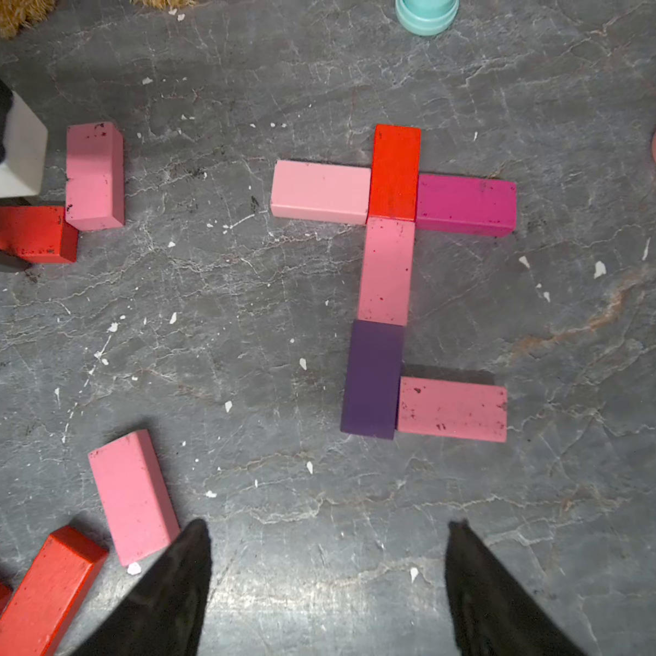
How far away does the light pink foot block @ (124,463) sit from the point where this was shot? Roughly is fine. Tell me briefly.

The range from the camera to the light pink foot block @ (124,463) is 202 millimetres.

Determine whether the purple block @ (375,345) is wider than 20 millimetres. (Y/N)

Y

